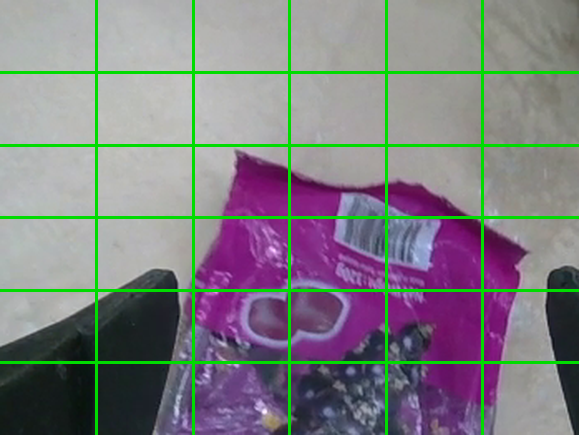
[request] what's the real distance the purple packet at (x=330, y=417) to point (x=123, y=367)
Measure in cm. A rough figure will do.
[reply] ~15 cm
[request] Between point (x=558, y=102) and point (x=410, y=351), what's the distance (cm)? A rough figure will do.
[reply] ~15 cm
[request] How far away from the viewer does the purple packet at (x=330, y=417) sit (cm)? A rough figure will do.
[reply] ~25 cm
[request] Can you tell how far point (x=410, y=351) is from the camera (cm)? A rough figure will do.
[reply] ~26 cm
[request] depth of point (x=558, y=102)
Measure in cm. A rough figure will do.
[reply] ~31 cm
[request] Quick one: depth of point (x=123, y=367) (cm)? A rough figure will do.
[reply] ~12 cm
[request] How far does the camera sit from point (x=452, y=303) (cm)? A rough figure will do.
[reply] ~25 cm
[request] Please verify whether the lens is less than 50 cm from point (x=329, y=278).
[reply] Yes
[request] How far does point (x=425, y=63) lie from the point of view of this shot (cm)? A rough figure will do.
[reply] ~31 cm
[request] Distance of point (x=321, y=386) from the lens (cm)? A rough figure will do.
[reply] ~25 cm
